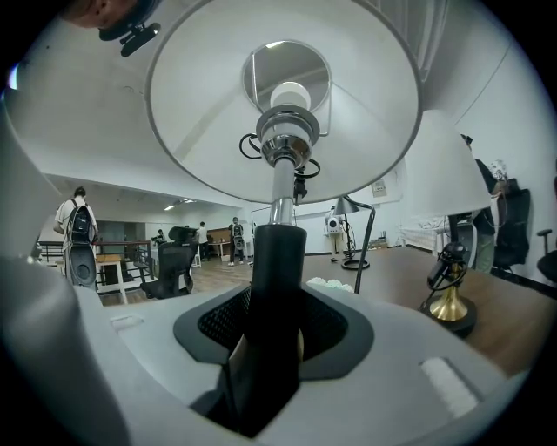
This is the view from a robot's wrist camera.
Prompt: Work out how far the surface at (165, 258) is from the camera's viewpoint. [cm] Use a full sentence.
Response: The surface at (165, 258) appears at a camera distance of 95.7 centimetres.

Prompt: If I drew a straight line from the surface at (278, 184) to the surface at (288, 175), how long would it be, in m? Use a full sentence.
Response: Measured point to point, the surface at (278, 184) and the surface at (288, 175) are 0.011 metres apart.

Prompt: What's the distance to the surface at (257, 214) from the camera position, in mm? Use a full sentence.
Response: The surface at (257, 214) lies at roughly 3843 millimetres from the camera.

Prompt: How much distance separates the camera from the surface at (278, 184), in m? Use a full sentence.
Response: Looking through the camera, the surface at (278, 184) is about 0.102 metres away.

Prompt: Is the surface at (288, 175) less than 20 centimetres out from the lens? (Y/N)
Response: Y

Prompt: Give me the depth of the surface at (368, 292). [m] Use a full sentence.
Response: Looking through the camera, the surface at (368, 292) is about 0.321 metres away.

